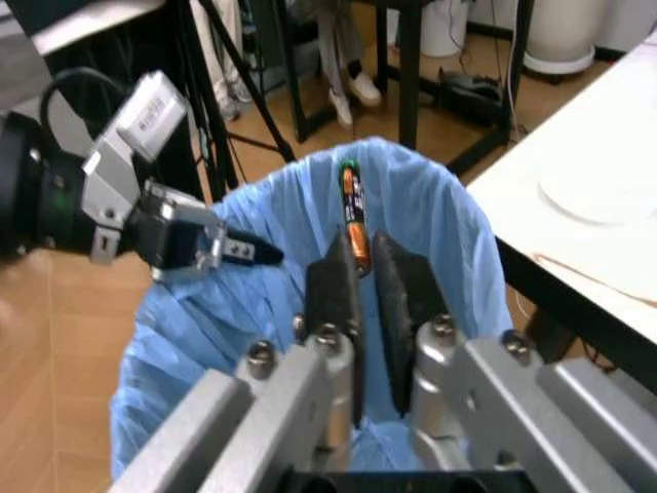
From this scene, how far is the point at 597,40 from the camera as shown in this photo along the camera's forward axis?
2.065 metres

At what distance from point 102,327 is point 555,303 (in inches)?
61.73

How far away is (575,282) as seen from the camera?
0.257 m

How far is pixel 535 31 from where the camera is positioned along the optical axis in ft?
6.496

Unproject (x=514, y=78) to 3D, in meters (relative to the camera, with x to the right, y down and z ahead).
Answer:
(0.891, -0.603, 1.565)

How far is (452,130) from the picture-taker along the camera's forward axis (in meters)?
1.881

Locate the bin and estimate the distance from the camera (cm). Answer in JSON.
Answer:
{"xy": [205, 329], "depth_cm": 23.6}

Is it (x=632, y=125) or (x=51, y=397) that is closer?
(x=632, y=125)

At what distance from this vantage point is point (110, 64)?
0.612 meters

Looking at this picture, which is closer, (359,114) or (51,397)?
(51,397)

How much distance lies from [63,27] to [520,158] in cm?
72.0

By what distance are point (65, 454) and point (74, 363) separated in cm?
29.4

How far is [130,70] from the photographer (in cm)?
62.4

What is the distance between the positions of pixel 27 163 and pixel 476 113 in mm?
1955

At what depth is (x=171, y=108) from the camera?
207 millimetres

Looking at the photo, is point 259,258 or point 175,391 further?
point 259,258

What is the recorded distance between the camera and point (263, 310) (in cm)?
26.8

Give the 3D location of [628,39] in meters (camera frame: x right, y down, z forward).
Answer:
(1.786, -0.925, 1.955)
